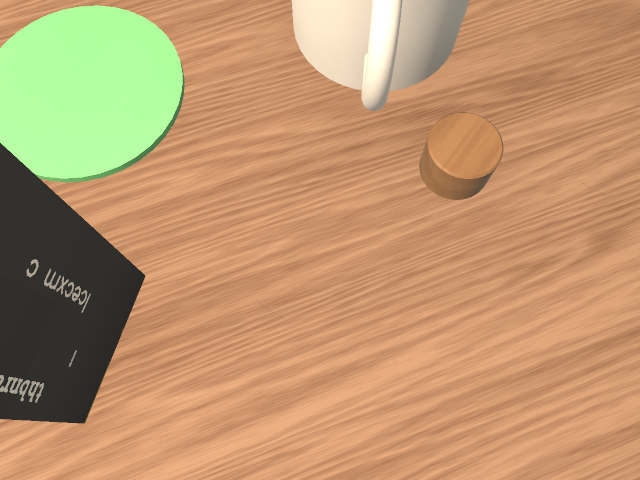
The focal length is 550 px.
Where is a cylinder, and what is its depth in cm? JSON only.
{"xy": [460, 155], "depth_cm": 22.7}
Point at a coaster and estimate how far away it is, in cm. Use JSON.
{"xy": [87, 92], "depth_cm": 26.0}
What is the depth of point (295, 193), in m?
0.247
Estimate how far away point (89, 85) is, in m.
0.261
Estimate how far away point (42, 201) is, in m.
0.149
